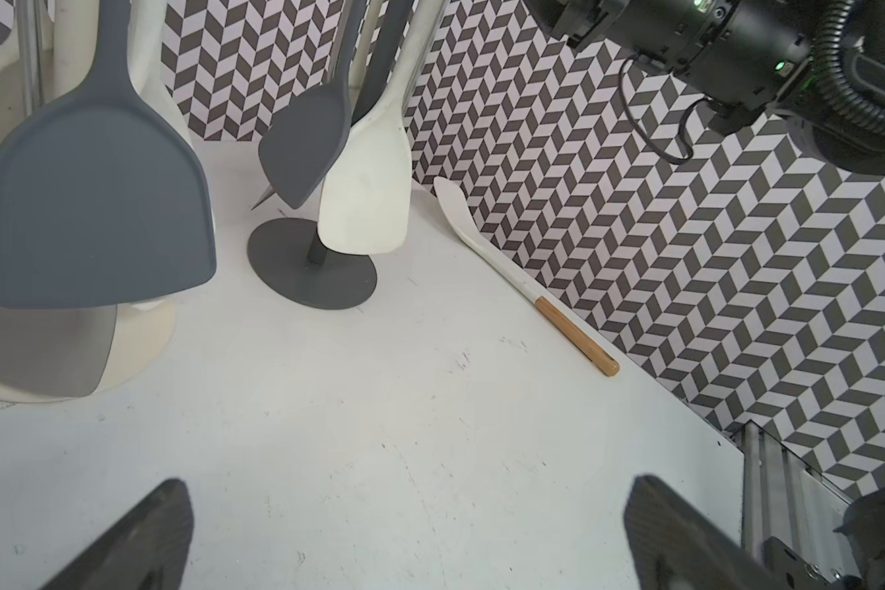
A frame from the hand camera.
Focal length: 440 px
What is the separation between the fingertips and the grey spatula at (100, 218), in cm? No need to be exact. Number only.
19
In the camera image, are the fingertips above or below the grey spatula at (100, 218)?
below
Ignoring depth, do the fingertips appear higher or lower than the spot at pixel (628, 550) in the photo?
higher
